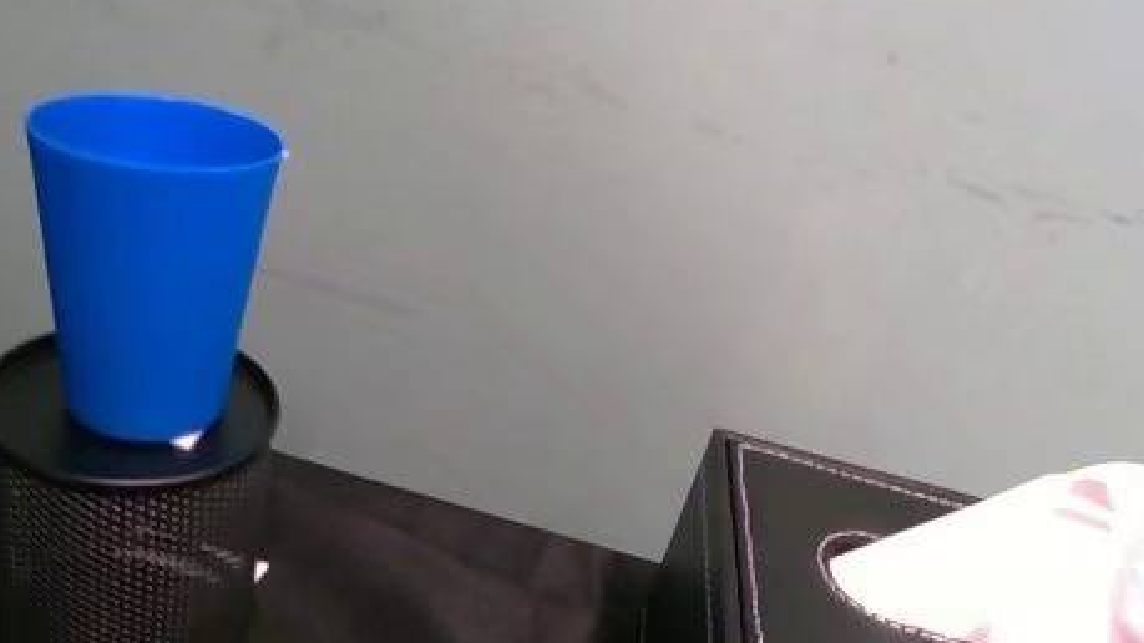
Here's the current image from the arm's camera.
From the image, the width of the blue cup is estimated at 50 mm.
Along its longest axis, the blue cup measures 95 mm.
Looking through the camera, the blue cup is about 224 mm away.
